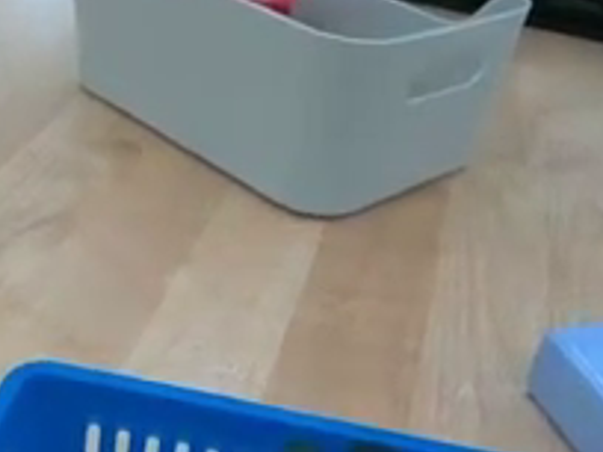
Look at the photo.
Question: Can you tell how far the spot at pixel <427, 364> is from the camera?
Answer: 34.7 centimeters

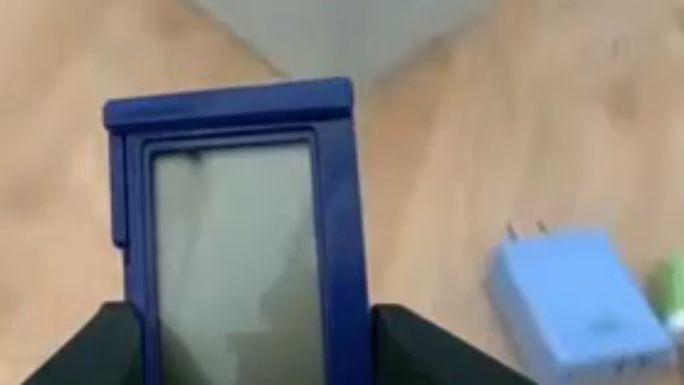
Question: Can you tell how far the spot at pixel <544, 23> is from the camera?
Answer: 47.2 centimeters

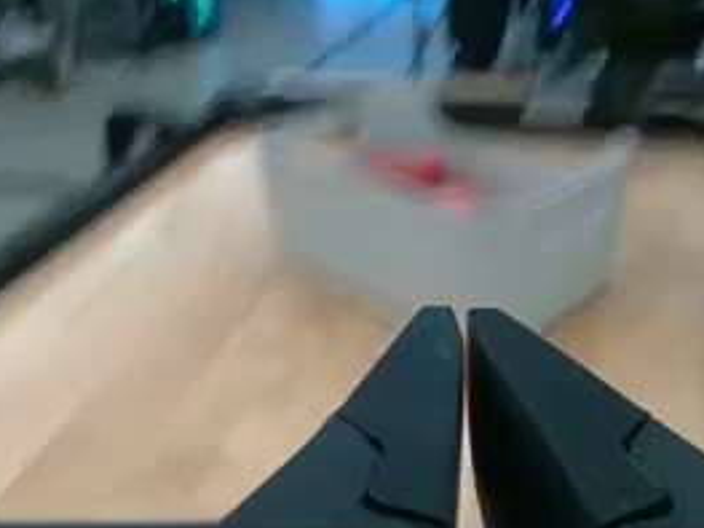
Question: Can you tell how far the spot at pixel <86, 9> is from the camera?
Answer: 495.2 centimeters

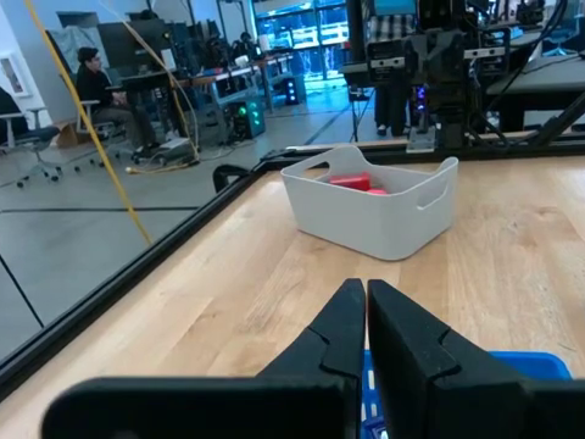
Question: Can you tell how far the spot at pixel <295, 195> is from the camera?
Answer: 50.0 centimeters

